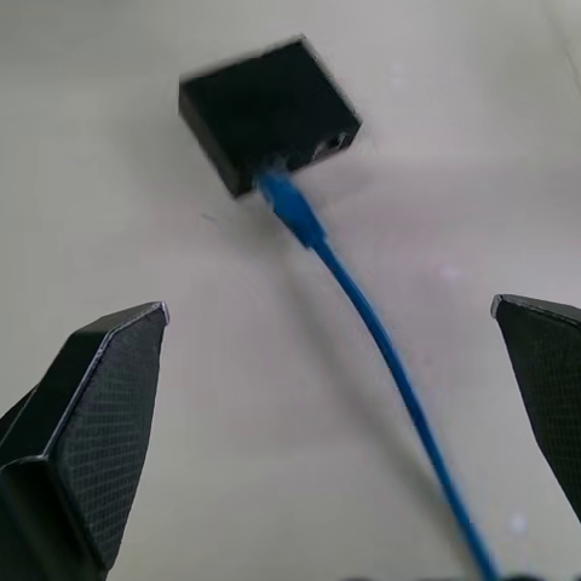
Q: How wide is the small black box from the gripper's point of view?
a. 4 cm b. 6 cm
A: b
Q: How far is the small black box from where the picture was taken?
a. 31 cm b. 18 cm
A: b
